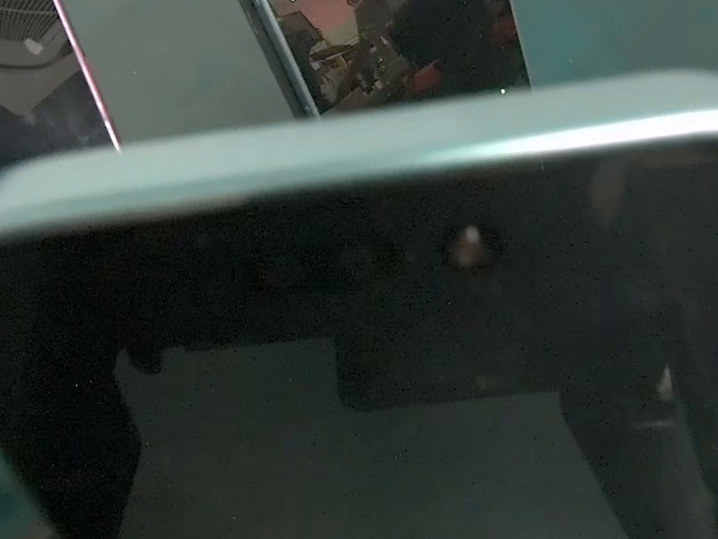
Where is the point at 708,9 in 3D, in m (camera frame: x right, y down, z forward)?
(0.174, -0.120, 0.274)

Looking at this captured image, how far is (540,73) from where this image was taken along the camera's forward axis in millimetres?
269

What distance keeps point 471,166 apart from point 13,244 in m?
0.03

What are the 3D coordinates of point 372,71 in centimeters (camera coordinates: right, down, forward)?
(0.4, -5.0, 15.5)

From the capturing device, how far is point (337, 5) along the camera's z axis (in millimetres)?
143

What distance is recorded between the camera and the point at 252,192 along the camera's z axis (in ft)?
0.13

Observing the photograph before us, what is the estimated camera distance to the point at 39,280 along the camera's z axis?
4.5cm

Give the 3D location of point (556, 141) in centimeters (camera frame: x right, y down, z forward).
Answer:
(1.3, -0.8, 3.9)

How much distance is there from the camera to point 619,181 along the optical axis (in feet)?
0.13

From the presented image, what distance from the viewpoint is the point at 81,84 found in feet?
0.54

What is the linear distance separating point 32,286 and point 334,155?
0.02 m

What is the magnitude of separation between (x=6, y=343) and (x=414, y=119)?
35mm

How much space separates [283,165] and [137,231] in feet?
0.04

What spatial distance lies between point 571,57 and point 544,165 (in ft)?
0.86

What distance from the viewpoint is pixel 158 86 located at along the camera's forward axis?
0.29 m

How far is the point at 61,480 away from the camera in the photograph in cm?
5.9

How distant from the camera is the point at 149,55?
0.993ft

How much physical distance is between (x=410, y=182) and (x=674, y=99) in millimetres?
19
